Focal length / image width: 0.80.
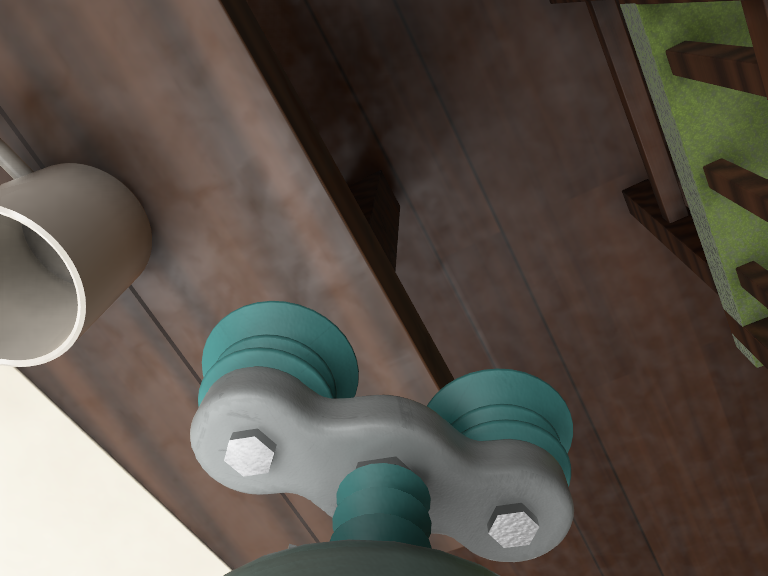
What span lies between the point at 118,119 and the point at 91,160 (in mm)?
32

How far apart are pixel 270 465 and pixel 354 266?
0.294 metres

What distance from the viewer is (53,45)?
35.1 centimetres

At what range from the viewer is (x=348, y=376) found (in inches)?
5.00

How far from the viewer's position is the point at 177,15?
1.119 ft

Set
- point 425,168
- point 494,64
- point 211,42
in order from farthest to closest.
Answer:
1. point 425,168
2. point 494,64
3. point 211,42

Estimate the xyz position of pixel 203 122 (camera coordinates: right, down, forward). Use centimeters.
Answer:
(-10.6, -9.8, 36.4)

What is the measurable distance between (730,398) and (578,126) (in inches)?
26.78

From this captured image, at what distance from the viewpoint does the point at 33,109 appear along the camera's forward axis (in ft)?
1.200

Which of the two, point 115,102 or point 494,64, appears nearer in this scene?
point 115,102

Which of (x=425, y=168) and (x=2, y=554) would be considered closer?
(x=2, y=554)

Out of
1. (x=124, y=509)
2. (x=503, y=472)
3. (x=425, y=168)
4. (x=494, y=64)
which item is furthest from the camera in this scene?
(x=425, y=168)

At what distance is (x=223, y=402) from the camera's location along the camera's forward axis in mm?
103

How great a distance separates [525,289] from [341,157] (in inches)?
17.38

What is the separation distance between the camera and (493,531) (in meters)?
0.109

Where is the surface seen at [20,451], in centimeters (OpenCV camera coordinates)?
(-27.5, 12.4, 46.8)

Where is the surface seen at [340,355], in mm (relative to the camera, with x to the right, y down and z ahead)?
(-9, 14, 125)

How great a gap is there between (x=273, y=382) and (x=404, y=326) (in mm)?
310

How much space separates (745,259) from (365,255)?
46.2cm

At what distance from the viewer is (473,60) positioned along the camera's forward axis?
1055mm

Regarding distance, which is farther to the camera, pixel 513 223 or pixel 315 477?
pixel 513 223

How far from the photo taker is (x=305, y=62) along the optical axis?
1.068 meters

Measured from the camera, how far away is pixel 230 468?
109mm
